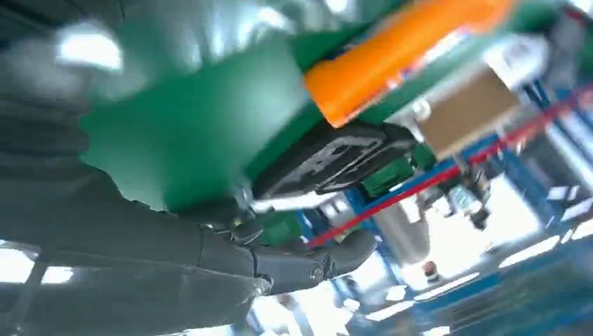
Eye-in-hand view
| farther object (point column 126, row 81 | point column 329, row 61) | point column 329, row 61 |
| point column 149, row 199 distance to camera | 19.0 in |
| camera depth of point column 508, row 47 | 27.0 in |
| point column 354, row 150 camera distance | 26.3 in |
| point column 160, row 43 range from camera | 9.5 in |
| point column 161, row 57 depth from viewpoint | 10.0 in |
